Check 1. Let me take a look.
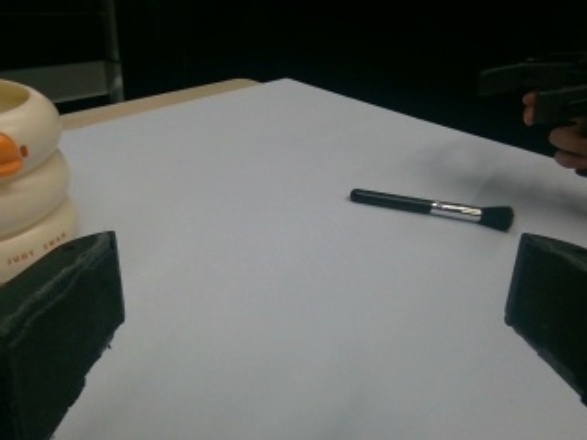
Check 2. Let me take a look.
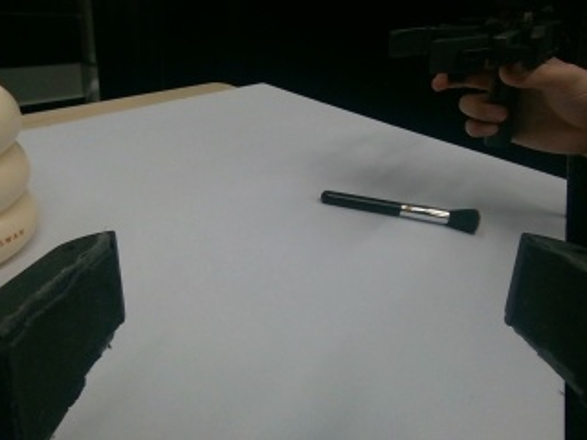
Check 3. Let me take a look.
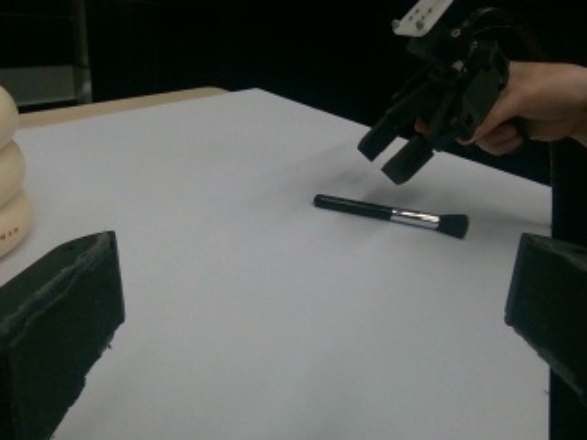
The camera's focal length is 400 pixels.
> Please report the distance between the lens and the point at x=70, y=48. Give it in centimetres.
roughly 165.9 centimeters
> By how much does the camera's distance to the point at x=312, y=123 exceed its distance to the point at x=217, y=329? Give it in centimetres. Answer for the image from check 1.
roughly 30.6 centimeters
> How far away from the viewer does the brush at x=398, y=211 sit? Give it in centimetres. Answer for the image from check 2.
roughly 37.9 centimeters
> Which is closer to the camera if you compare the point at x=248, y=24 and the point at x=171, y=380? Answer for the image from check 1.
the point at x=171, y=380
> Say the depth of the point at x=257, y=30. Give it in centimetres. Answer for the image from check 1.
roughly 129.1 centimeters
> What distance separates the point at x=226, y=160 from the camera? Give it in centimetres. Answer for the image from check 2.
roughly 41.9 centimeters
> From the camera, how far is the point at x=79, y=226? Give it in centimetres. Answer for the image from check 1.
roughly 28.9 centimeters
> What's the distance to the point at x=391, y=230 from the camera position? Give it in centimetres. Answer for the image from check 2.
roughly 35.8 centimeters
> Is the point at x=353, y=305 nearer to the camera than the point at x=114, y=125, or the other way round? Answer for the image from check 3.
the point at x=353, y=305
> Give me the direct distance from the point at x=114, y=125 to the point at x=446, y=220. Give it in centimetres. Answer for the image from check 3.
roughly 37.7 centimeters
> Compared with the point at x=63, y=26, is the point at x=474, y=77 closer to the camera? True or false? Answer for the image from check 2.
true
